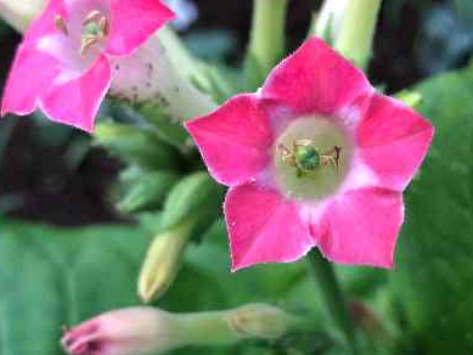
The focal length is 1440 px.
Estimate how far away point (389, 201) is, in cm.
19.3
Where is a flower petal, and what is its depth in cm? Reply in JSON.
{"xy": [315, 80], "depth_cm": 19.4}
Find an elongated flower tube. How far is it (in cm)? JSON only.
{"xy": [175, 330], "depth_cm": 22.8}
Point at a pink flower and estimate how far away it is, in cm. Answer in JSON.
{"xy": [313, 162], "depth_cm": 20.7}
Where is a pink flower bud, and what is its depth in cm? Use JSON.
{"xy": [122, 336], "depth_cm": 22.0}
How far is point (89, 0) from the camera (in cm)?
21.3
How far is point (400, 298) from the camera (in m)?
0.283
